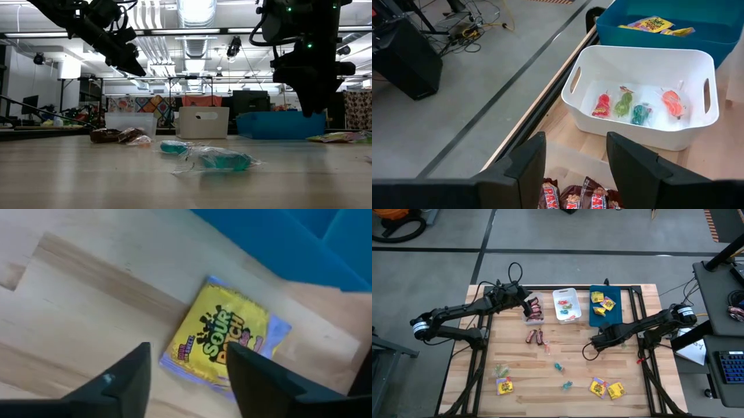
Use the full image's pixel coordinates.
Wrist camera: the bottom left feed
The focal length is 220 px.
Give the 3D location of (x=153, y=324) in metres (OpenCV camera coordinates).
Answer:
(-0.023, 0.007, 0.159)

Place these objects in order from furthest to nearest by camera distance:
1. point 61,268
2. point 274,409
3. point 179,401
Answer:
point 179,401
point 61,268
point 274,409

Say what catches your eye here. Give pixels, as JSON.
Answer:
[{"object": "yellow packet", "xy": [225, 342]}]

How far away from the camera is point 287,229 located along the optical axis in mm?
115

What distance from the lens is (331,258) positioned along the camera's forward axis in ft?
0.390

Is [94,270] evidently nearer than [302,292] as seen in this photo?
Yes

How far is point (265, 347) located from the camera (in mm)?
171

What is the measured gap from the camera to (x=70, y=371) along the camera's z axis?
14.7cm

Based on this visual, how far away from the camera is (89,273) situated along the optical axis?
0.145m

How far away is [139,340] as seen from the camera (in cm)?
15.7

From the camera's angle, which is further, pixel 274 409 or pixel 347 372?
pixel 347 372

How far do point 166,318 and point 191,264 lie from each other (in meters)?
0.043

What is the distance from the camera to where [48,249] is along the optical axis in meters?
0.137

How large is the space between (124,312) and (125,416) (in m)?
0.100

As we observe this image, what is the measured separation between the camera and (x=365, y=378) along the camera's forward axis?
0.206 metres

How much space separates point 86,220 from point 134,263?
41mm

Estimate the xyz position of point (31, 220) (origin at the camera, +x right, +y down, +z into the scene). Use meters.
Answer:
(-0.096, -0.057, 0.133)

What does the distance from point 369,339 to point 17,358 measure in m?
0.286
